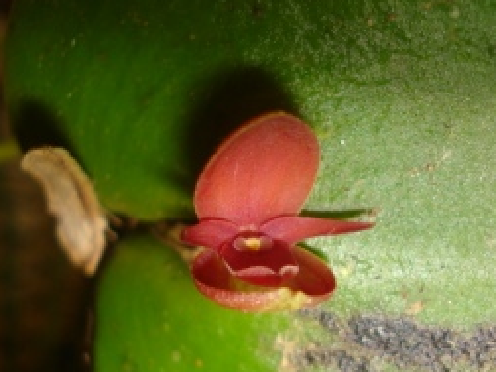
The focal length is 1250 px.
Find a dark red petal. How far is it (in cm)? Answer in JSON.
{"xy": [258, 296], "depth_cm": 9.2}
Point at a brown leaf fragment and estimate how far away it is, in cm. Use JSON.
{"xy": [69, 205], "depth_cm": 11.3}
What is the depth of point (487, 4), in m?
0.095
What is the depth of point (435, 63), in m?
0.096
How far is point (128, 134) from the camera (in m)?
0.102
